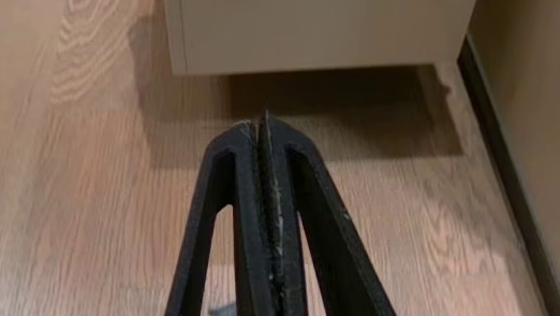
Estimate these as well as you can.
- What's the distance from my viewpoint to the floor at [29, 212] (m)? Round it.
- It's 0.89 metres away.
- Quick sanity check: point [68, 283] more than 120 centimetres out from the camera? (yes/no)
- No.
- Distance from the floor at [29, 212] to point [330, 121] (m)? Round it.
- About 0.44 metres.
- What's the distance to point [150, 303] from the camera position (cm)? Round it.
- Close to 82 centimetres.
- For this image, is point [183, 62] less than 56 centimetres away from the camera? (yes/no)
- No.
